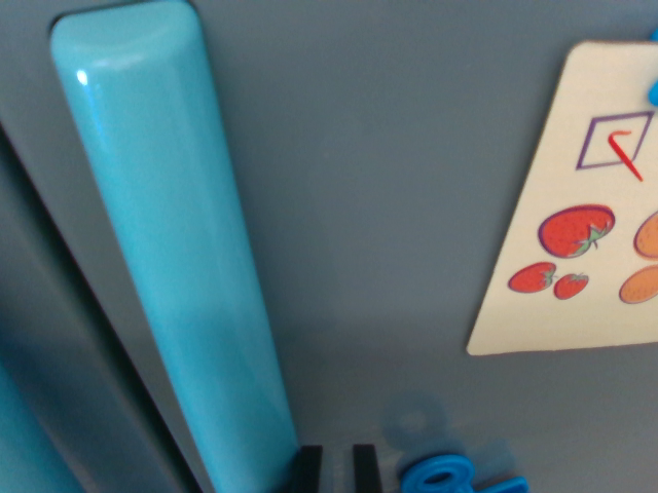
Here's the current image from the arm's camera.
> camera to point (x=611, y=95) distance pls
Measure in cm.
12cm
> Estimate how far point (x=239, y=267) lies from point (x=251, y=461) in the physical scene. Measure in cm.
5cm
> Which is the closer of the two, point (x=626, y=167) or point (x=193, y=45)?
Point (x=193, y=45)
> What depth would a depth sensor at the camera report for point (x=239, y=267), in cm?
12cm
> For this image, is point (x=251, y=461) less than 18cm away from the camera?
Yes
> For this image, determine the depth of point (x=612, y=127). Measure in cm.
12cm
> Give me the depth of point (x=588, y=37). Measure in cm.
11cm
